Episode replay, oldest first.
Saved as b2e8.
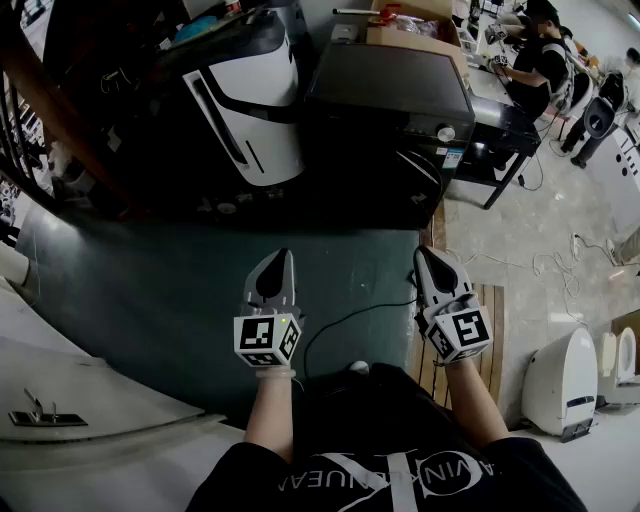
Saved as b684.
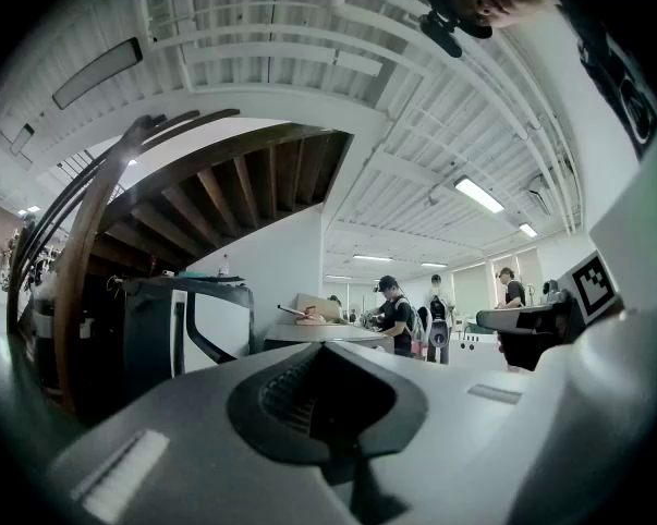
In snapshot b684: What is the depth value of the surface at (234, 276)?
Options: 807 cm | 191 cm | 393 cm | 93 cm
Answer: 191 cm
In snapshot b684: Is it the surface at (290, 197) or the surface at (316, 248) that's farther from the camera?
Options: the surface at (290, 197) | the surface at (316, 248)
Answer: the surface at (316, 248)
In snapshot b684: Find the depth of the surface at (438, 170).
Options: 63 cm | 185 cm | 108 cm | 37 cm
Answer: 185 cm
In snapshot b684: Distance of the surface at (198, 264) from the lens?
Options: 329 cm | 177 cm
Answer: 177 cm
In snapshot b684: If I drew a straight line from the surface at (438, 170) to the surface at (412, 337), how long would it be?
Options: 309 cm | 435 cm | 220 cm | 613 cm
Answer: 220 cm
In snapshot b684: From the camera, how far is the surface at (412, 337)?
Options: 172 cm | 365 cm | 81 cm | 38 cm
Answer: 172 cm
